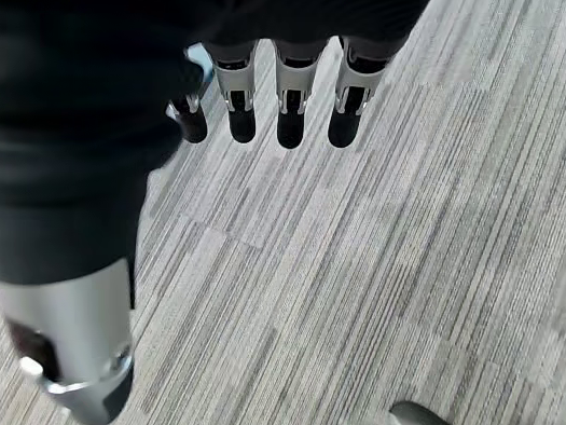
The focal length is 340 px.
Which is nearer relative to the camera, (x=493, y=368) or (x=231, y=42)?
(x=231, y=42)

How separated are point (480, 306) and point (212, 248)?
0.537m

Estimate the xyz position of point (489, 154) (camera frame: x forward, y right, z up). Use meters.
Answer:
(0.599, 0.347, 0.097)

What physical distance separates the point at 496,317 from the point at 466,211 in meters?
0.169

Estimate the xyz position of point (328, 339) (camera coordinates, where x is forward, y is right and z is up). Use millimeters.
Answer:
(603, 79, -224)

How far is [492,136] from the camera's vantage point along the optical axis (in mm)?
609

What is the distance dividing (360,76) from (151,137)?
9.2 centimetres

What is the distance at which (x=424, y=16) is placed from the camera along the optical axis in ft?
2.524

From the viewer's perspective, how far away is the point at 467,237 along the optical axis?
22.28 inches

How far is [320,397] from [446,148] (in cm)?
48.9

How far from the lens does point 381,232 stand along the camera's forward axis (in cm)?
62.9

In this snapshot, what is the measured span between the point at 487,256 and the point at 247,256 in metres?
0.442

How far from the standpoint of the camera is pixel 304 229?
70.4cm

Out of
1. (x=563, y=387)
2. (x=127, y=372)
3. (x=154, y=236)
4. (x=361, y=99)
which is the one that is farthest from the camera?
(x=154, y=236)

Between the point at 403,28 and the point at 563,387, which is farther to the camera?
the point at 563,387

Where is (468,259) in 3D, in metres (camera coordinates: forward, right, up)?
(0.554, 0.290, -0.074)

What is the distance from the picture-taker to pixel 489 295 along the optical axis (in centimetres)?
52.5

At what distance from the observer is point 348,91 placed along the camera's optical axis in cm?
14.4

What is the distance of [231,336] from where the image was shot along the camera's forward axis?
691 mm

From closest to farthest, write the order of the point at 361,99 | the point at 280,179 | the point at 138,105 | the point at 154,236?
the point at 138,105 → the point at 361,99 → the point at 280,179 → the point at 154,236

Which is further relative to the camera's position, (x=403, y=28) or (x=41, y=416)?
(x=41, y=416)

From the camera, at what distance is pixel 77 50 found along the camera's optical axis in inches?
1.95

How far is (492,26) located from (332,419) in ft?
2.555
